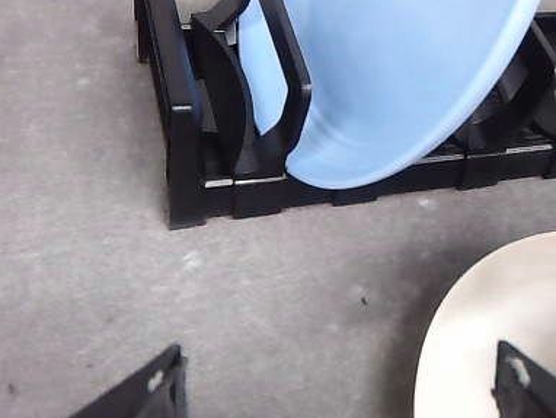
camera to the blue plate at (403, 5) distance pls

11.0 inches

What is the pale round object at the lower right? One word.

Plate

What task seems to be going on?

Putting dishes in a rack

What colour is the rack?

The rack is black.

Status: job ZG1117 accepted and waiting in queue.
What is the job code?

The job code is ZG1117.

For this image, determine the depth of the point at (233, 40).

14.1 inches

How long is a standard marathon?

About 42.2 kilometres

